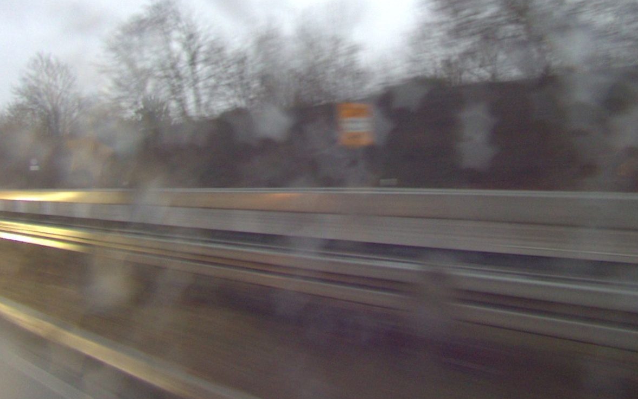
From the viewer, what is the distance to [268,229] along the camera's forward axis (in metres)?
13.7

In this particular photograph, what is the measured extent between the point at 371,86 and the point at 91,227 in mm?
19372

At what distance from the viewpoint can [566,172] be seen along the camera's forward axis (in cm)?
2032

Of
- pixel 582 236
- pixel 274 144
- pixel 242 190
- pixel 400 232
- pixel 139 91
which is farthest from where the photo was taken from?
pixel 139 91

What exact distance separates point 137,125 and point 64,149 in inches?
430

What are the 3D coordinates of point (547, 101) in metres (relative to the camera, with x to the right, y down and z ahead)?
(10.20, -4.24, 23.69)

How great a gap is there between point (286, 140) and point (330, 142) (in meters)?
2.46

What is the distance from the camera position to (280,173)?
29.7 meters

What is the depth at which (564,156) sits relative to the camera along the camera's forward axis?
21182 mm

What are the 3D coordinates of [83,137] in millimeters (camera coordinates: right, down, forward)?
(-21954, -5677, 51188)

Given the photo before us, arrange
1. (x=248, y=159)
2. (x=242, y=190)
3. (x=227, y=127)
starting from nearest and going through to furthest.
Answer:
(x=242, y=190) → (x=248, y=159) → (x=227, y=127)

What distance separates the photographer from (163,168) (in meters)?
40.3

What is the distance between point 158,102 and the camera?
45.7 m

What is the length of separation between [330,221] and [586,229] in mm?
2029

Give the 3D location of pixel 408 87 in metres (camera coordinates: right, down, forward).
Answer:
(4.79, -5.85, 28.54)

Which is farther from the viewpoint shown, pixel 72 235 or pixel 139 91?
pixel 139 91

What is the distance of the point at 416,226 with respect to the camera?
3.90m

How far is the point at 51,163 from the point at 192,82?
2530 cm

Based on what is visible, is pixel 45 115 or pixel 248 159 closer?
pixel 248 159

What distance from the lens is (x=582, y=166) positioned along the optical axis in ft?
66.2

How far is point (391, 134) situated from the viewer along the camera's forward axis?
2614 cm

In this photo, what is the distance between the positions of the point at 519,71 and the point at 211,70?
22.4m

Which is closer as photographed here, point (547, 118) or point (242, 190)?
point (547, 118)
